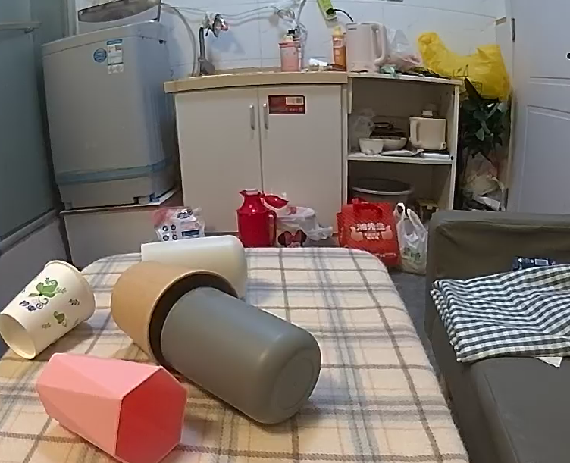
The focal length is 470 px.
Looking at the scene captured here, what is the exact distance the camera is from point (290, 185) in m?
2.005

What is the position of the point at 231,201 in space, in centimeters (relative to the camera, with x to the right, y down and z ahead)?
(-23.0, -13.5, 204.2)

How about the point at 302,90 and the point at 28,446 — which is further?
the point at 302,90

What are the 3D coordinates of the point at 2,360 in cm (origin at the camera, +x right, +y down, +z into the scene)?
(-27.0, 11.1, 37.6)

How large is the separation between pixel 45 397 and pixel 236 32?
2.229m

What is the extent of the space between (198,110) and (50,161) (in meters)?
0.729

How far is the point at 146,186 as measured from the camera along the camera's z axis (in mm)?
1962

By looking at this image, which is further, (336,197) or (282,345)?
(336,197)

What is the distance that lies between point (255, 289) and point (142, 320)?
19.1 cm

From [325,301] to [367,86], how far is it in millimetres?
1782

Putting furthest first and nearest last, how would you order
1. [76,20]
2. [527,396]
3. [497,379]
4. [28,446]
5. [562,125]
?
[76,20]
[562,125]
[497,379]
[527,396]
[28,446]

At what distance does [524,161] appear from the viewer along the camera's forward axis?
6.220ft

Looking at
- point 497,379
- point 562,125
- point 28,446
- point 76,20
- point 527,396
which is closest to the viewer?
point 28,446

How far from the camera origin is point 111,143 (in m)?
1.904

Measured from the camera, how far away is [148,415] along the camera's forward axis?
255 millimetres

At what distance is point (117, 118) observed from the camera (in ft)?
6.125

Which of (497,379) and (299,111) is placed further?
(299,111)

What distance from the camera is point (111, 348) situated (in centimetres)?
40.1

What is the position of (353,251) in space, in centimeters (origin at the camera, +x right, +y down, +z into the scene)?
(9.2, 2.6, 62.9)

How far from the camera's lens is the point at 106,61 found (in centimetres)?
177.8

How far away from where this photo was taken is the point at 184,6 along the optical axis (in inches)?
85.27

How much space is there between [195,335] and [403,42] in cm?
202.1

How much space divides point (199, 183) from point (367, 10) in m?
1.201
